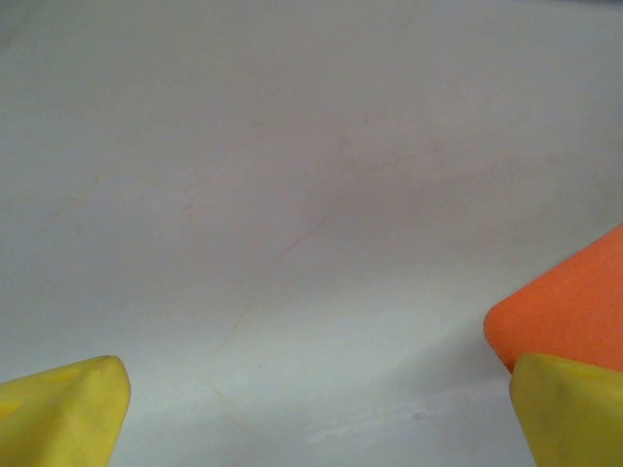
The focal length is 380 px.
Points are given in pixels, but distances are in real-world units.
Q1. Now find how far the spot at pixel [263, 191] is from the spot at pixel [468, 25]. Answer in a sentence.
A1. The 3D distance between the spot at pixel [468, 25] and the spot at pixel [263, 191] comes to 10.6 centimetres.

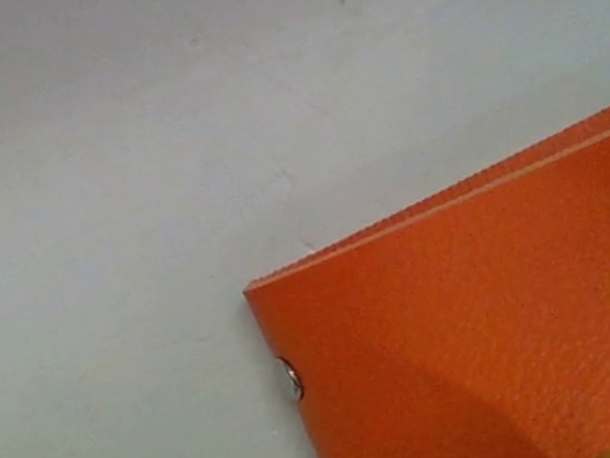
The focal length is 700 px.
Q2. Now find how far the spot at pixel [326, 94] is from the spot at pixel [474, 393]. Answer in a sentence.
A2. The 3D distance between the spot at pixel [474, 393] and the spot at pixel [326, 94] comes to 4.9 centimetres.

